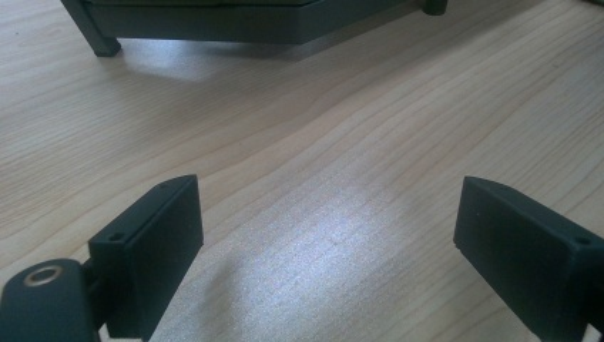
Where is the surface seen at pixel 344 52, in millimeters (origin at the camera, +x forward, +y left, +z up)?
(206, -28, 80)

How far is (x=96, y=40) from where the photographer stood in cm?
19.4

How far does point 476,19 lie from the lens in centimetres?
22.9

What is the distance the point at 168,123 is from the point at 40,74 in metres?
0.106

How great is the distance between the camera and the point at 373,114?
0.168 m

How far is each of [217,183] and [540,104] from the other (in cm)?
17.8

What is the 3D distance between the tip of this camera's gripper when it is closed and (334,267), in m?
0.029

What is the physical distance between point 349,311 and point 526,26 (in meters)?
0.240

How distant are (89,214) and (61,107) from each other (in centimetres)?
8.4

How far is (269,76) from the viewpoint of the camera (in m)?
0.191

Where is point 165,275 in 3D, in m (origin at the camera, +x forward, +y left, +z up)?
(0.075, 0.033, -0.026)

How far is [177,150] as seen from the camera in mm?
155

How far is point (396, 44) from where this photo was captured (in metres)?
0.210

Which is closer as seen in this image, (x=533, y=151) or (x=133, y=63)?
(x=533, y=151)

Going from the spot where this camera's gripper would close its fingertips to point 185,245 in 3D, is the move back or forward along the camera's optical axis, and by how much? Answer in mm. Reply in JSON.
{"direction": "back", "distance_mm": 28}

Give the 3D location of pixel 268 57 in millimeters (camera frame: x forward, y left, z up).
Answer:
(204, 22, 75)

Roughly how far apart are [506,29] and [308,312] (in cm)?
23.7

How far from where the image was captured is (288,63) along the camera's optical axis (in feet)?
0.653

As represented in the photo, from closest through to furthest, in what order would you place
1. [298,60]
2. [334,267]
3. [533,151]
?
[334,267]
[533,151]
[298,60]

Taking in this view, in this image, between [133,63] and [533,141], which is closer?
[533,141]

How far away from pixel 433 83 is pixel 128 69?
0.192 meters

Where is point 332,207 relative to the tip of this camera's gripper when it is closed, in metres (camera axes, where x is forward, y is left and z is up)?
(0.019, -0.004, -0.008)

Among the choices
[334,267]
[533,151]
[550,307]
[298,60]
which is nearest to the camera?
[550,307]

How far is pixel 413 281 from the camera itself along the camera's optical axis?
0.371 feet

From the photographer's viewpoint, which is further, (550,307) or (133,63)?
(133,63)

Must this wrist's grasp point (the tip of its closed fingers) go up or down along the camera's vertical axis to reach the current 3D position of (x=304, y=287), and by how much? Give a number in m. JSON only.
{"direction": "down", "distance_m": 0.035}

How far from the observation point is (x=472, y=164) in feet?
0.477
